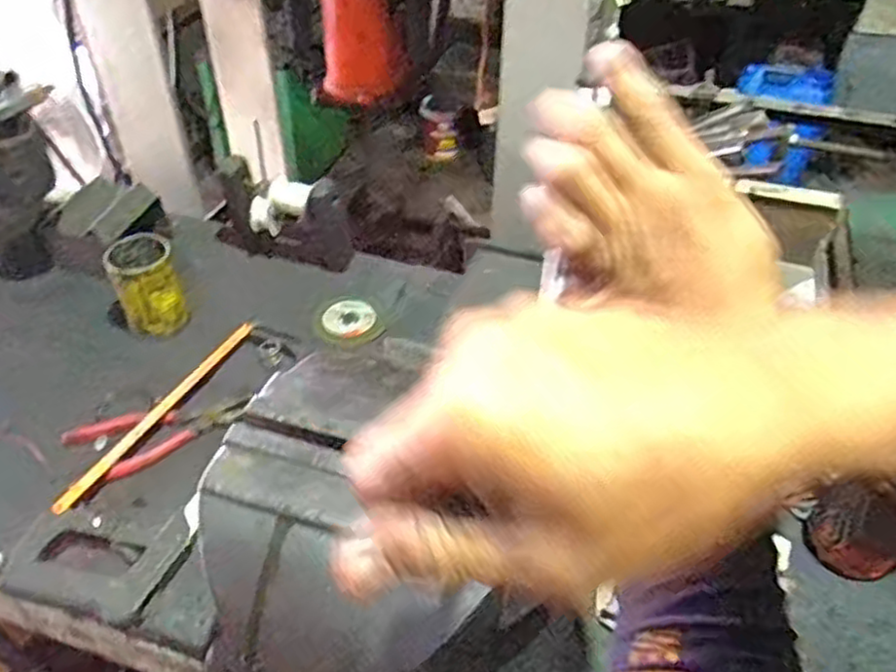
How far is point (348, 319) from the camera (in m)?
0.955
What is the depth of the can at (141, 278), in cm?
91.1
